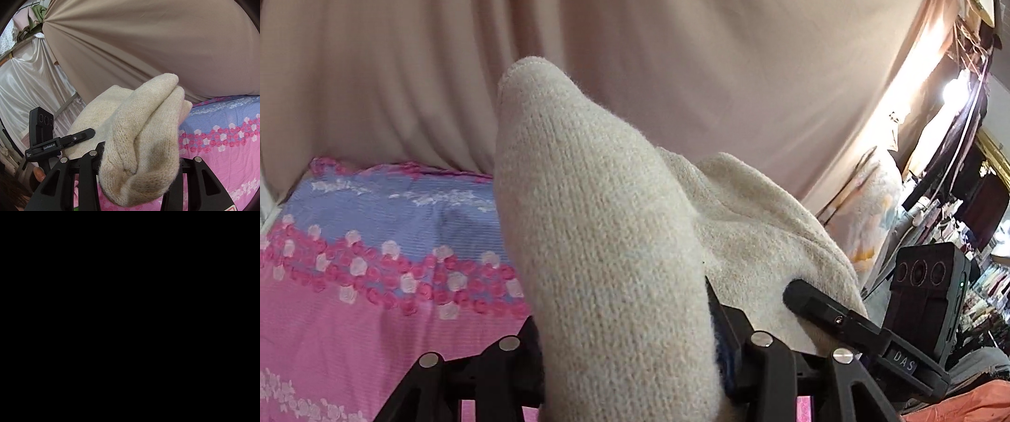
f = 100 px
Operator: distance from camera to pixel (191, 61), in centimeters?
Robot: 31.0 centimetres
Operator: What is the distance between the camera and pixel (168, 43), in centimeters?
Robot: 29.1 centimetres
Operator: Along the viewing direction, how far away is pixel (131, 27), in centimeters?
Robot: 29.0 centimetres
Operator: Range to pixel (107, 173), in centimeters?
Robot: 6.7 centimetres
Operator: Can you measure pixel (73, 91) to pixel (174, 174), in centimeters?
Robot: 80.9 centimetres
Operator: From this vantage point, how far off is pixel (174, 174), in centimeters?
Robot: 5.8 centimetres
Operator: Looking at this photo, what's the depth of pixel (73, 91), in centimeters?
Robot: 68.6 centimetres
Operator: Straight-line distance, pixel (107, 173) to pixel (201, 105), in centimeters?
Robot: 63.1 centimetres
